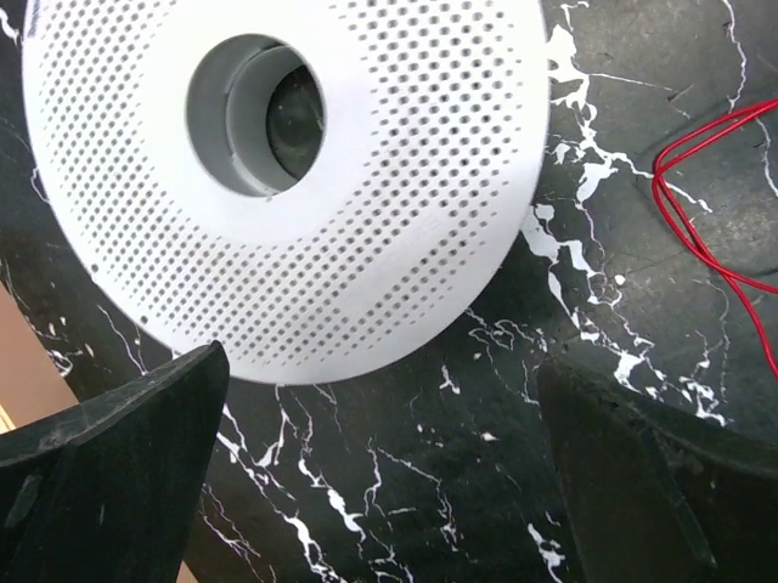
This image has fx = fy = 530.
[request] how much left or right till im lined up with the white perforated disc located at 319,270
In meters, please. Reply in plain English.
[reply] The arm's lateral step to align the jaws with the white perforated disc located at 319,270 is 0.022 meters to the left.
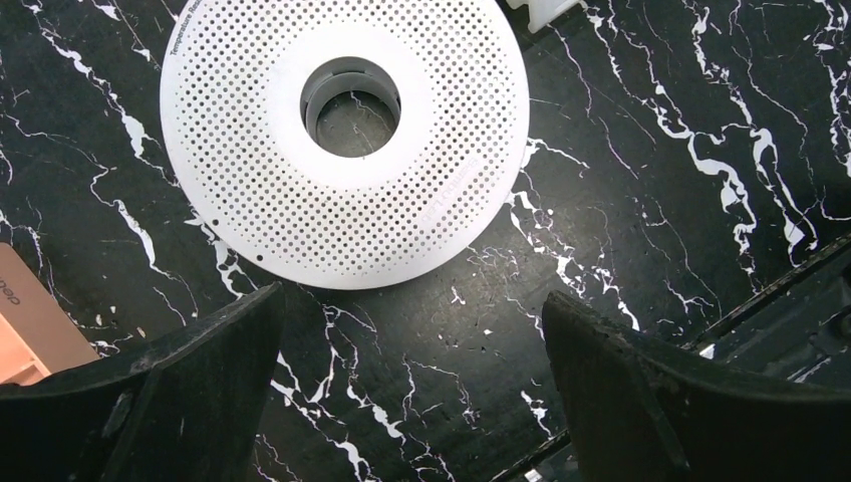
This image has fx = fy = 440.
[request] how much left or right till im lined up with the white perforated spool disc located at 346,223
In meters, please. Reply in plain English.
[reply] The arm's lateral step to align the jaws with the white perforated spool disc located at 346,223 is 0.036 meters to the left.
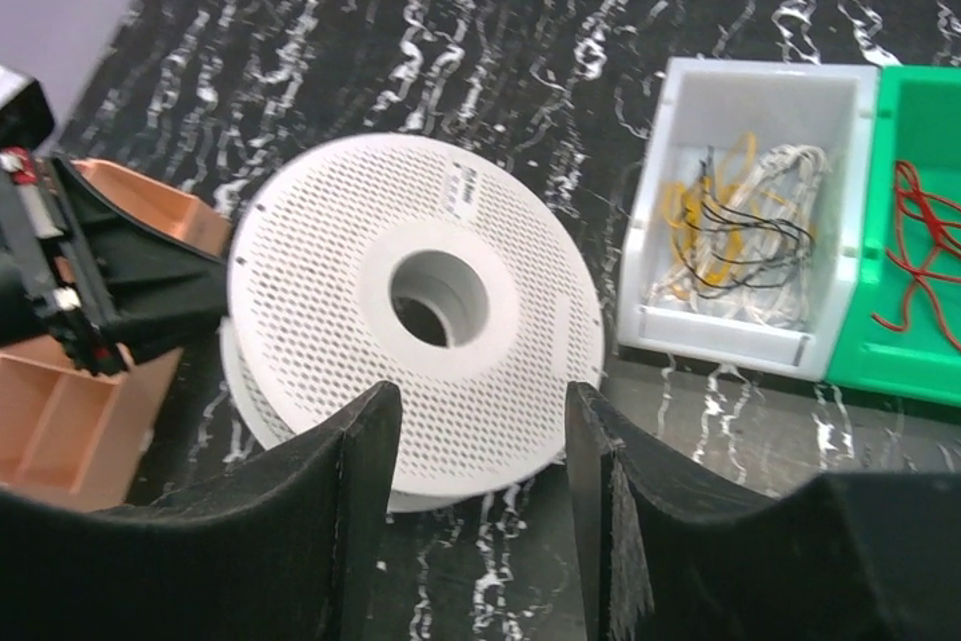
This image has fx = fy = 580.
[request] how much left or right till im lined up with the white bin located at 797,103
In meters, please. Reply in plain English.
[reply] The arm's lateral step to align the jaws with the white bin located at 797,103 is 0.189 meters to the right.
